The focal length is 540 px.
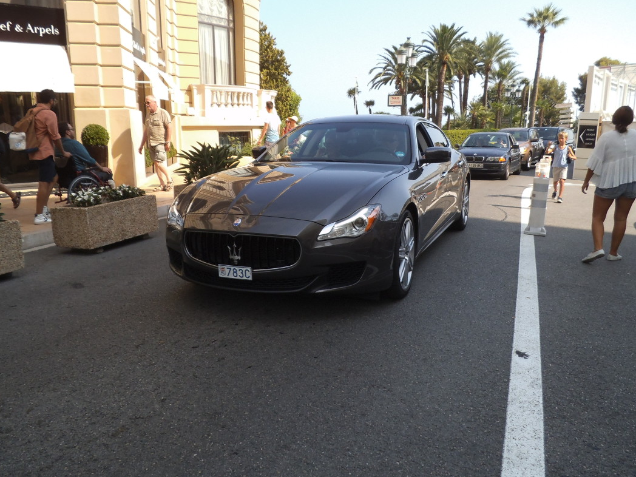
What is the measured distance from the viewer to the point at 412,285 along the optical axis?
198 inches

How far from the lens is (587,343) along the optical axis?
3.75 meters

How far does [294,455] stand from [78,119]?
11.7 metres

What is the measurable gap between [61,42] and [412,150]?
10159 mm

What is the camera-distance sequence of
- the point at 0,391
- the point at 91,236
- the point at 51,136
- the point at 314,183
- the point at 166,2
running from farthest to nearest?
the point at 166,2 > the point at 51,136 > the point at 91,236 > the point at 314,183 > the point at 0,391

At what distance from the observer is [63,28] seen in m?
12.1

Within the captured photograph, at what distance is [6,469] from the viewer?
2.35 meters

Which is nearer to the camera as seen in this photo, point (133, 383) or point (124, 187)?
point (133, 383)

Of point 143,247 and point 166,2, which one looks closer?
point 143,247

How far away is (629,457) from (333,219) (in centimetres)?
228

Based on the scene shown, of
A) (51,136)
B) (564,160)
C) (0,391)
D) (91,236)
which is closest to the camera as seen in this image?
(0,391)

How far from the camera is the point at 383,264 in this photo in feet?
13.6

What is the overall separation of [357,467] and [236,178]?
10.2ft

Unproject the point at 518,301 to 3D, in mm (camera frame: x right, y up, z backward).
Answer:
(1722, -544, -4616)

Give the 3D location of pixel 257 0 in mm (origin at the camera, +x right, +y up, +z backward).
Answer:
(-2570, 10043, -22469)

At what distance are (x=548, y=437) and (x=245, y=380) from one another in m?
1.63

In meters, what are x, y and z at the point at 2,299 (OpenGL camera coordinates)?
(-2.85, -0.55, -4.83)

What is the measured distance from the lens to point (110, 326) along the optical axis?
159 inches

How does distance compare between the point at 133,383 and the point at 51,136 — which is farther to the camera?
the point at 51,136

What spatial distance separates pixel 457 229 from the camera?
25.7ft

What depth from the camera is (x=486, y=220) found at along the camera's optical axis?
8900 mm

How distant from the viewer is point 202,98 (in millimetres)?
19813

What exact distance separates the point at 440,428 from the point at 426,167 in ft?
11.1
